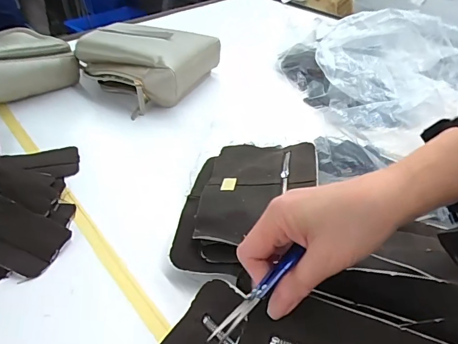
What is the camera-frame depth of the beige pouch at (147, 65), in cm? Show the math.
Edge pixels: (75, 44), (217, 65)
Physical span across the view ≈ 26.4 cm
Span in the image = √((217 - 75)² + (65 - 44)²) = 144 px
Focal length ≈ 390 px
Distance = focal length · physical span / span in the image = 390 · 26.4 / 144 = 71.5 cm
